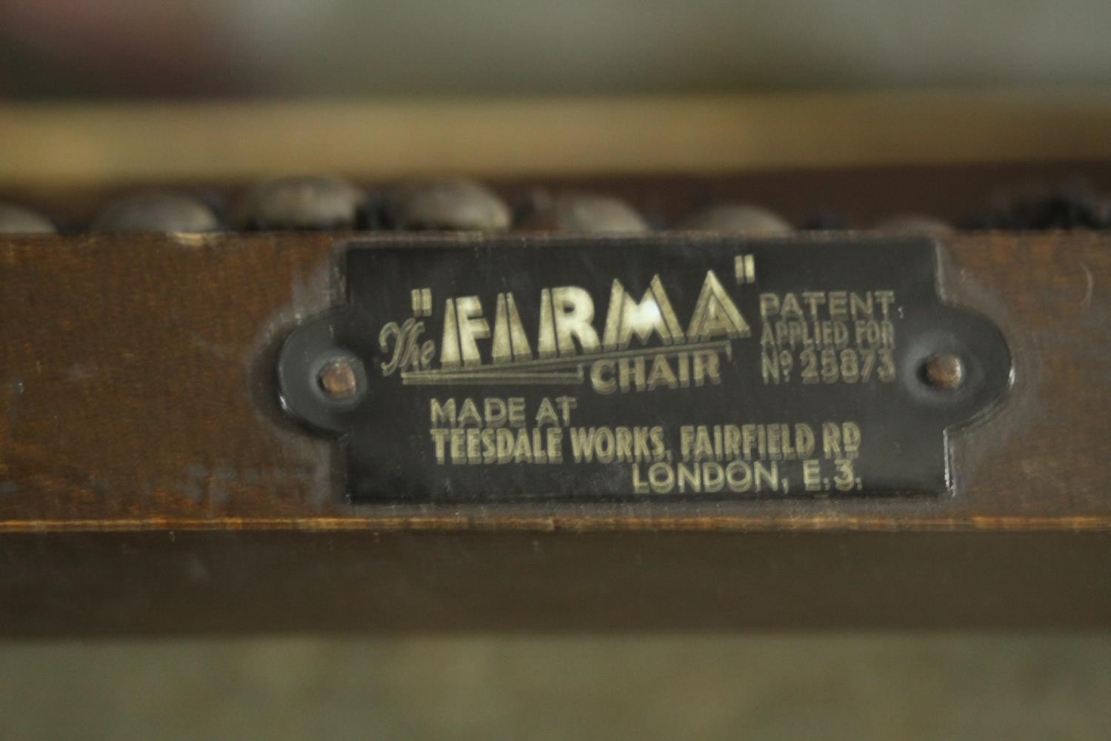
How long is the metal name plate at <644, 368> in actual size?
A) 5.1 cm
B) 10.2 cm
A
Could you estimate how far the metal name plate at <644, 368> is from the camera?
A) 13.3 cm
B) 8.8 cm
A
